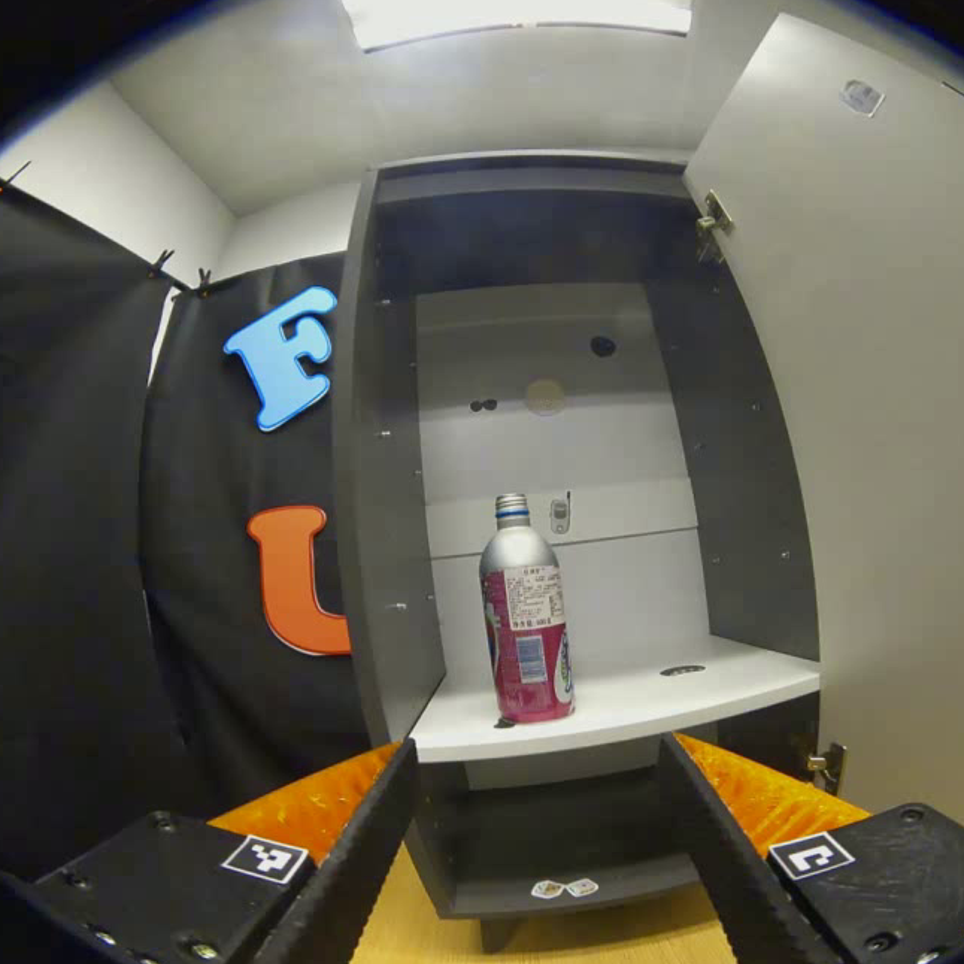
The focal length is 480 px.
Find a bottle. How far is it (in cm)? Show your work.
Location: (526, 620)
Edges: (484, 613), (563, 604)
Size in the image = √((563 - 484)² + (613 - 604)²) = 80 px
True size ≈ 5.8 cm
Depth = focal length · true size / size in the image = 480 · 5.8 / 80 = 34.8 cm
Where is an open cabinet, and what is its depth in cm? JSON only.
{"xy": [388, 590], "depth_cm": 34.6}
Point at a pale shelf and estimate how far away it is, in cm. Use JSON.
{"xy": [627, 702], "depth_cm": 35.7}
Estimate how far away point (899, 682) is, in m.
0.240
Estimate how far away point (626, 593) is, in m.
0.576
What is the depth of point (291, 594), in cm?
69.0
